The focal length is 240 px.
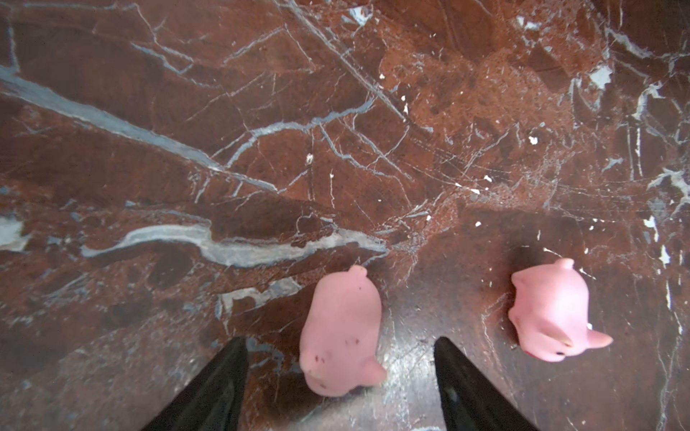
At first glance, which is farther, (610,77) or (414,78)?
(610,77)

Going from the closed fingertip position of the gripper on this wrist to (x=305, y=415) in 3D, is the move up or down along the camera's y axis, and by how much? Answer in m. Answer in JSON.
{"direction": "down", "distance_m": 0.033}

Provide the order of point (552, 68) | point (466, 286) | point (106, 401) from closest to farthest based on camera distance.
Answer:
point (106, 401), point (466, 286), point (552, 68)

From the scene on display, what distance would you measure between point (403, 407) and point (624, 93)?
24.4 centimetres

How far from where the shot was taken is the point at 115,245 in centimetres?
9.8

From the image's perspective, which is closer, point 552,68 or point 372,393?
point 372,393

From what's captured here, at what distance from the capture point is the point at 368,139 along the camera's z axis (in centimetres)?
12.5

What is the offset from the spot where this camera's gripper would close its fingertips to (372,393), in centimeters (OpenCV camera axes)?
(1.4, 2.9, 2.2)

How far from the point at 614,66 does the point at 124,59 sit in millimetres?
295

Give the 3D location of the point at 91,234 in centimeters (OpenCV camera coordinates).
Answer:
(-10.1, 0.7, 9.6)

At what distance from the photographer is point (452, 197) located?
0.13 meters

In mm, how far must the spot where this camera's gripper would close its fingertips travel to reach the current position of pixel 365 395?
38

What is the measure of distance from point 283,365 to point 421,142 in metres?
0.12

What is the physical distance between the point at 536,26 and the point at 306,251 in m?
0.20

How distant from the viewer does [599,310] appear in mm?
151

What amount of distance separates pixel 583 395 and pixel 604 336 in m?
0.06

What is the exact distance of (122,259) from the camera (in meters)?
0.10

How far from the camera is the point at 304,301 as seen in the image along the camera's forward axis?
0.11 m

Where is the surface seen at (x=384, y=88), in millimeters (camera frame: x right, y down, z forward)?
(22, -63, 130)

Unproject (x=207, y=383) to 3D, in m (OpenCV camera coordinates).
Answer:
(-0.039, 0.045, 0.069)

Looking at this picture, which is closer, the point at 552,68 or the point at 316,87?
the point at 316,87

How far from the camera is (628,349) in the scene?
0.15 m

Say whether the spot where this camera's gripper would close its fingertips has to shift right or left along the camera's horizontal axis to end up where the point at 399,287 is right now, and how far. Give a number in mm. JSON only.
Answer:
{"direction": "right", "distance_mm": 29}

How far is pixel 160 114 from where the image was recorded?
0.345 feet

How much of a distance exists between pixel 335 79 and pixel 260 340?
122mm

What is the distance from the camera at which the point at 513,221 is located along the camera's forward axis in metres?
0.14

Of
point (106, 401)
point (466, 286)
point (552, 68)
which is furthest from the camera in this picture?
point (552, 68)
